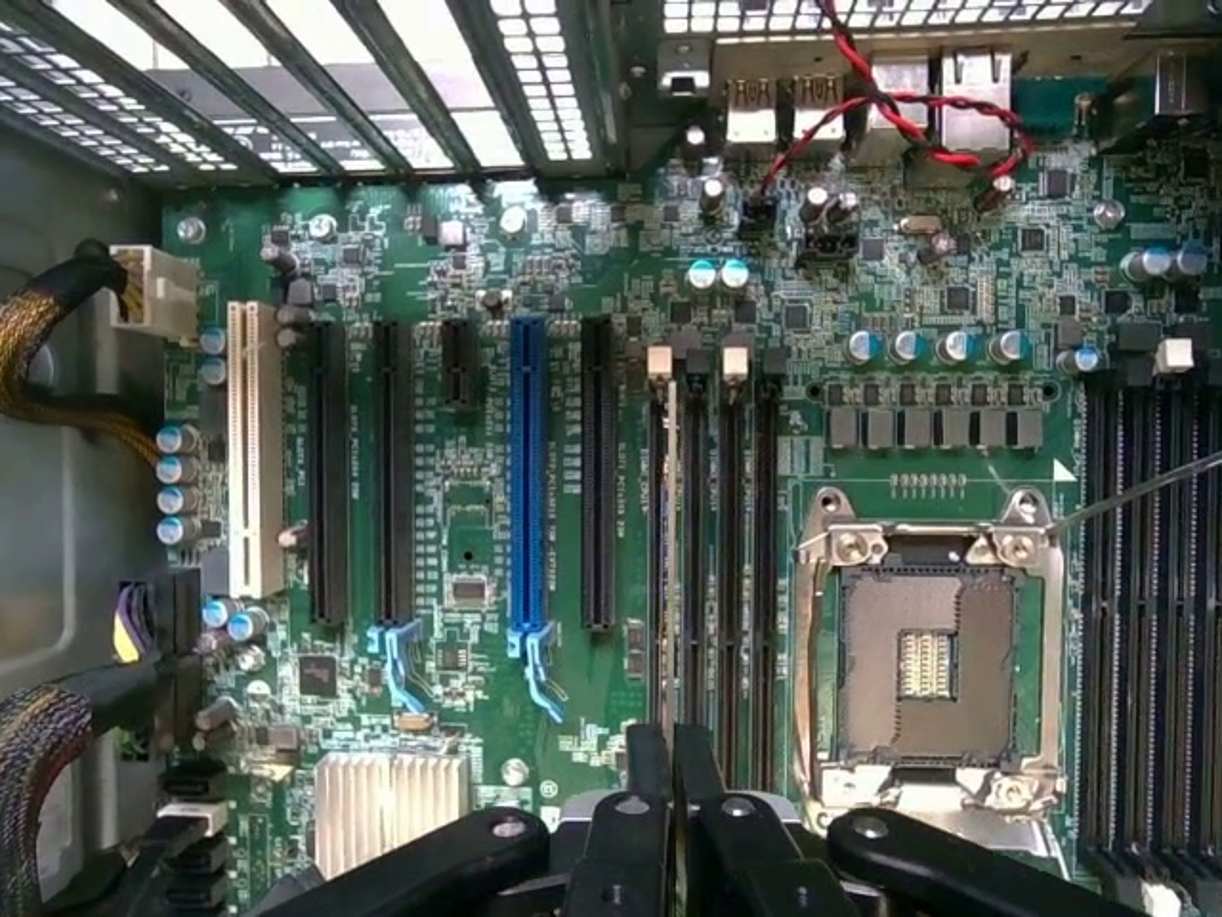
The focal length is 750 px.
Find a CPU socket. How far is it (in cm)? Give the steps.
Pixel: (936, 660)
Edge pixels: (791, 671), (1062, 671)
Size in the image = 1062 - 791 = 271 px
Physical size ≈ 7.8 cm
Distance from the camera = focal length × physical size / size in the image = 750 × 7.8 / 271 = 21.6 cm
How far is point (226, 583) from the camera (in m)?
0.23
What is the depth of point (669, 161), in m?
0.22
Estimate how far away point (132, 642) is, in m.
0.20
